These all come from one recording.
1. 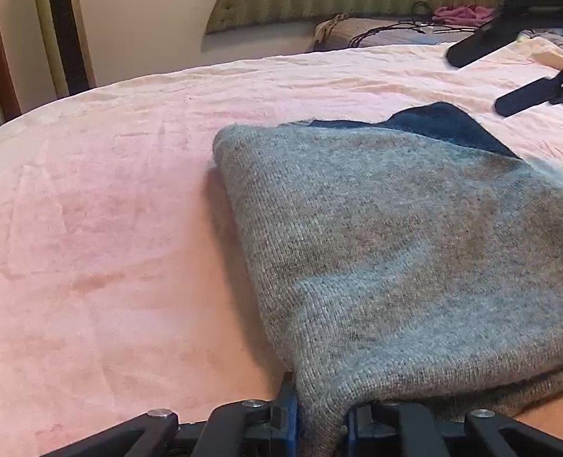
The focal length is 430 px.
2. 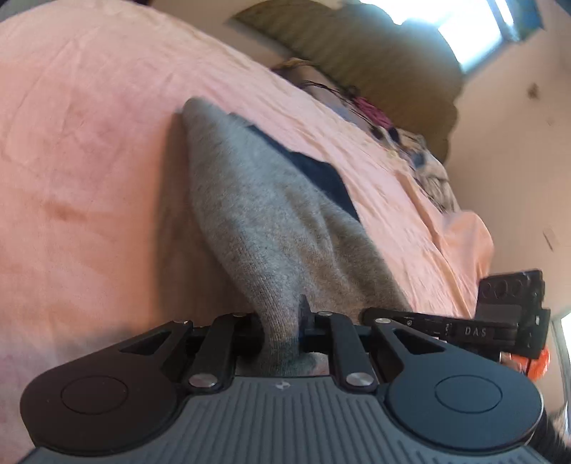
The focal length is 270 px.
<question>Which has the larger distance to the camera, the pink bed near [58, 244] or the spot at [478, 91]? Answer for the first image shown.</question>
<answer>The spot at [478, 91].</answer>
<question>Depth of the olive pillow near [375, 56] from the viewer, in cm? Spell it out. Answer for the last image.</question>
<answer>One hundred twenty-five centimetres.</answer>
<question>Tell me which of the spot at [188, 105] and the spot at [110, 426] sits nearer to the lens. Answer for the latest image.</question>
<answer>The spot at [110, 426].</answer>
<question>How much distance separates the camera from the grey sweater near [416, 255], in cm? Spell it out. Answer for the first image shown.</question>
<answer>Eighteen centimetres.</answer>
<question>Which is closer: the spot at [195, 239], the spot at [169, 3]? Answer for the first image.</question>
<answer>The spot at [195, 239].</answer>
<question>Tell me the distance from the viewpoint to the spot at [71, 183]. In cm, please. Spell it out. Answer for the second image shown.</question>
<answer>Fourteen centimetres.</answer>
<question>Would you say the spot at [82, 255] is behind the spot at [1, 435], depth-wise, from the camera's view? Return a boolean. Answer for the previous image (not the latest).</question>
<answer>True</answer>
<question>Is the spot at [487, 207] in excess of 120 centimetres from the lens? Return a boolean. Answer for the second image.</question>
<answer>True</answer>
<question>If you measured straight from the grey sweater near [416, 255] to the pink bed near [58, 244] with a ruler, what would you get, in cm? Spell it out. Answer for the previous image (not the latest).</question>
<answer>Twenty-four centimetres.</answer>
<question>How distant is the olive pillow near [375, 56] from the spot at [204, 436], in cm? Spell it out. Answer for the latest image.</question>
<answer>One hundred seventy-four centimetres.</answer>
